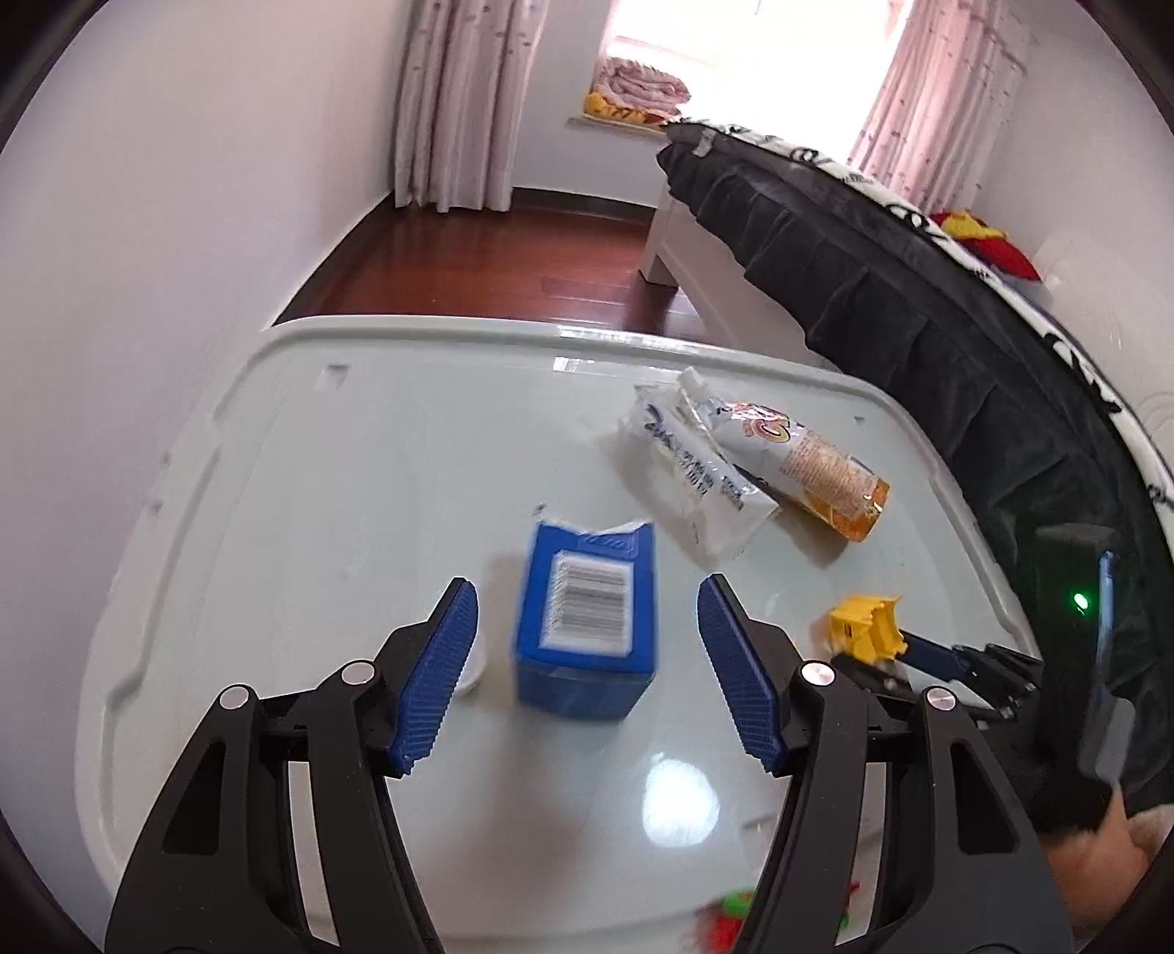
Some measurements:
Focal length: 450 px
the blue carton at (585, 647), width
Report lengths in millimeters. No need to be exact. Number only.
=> 46
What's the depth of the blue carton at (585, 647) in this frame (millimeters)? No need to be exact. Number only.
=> 139
